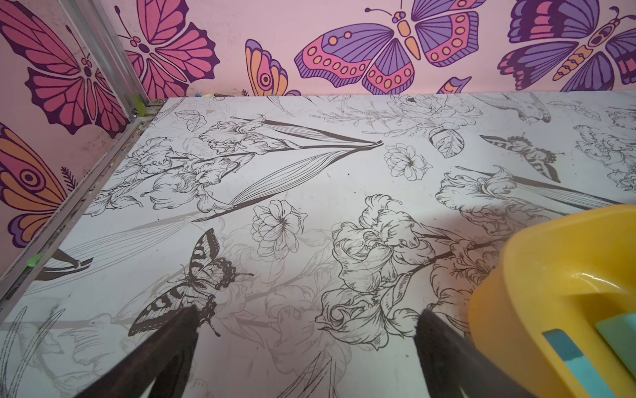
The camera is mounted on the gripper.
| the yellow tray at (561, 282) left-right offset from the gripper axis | right 0.203 m |
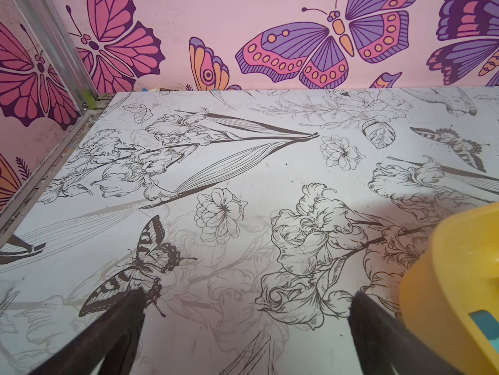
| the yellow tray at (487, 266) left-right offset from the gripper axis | right 0.203 m |
